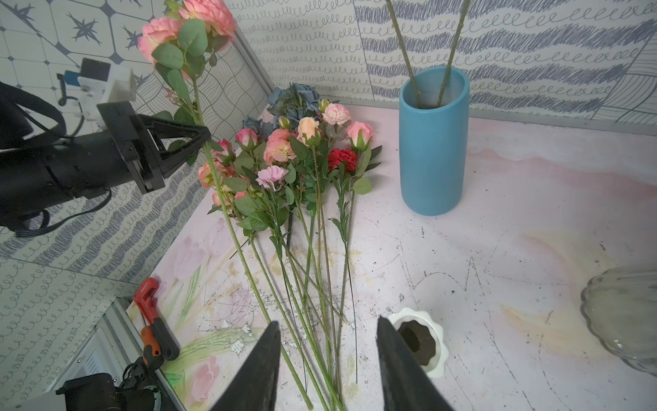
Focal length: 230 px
How far is the red carnation from the fingertips along the camera's axes (x right, y down, z forward)? Express x, y, z in centimetres as the signed offset from the fingertips to it. -> (2.7, -13.4, 36.4)
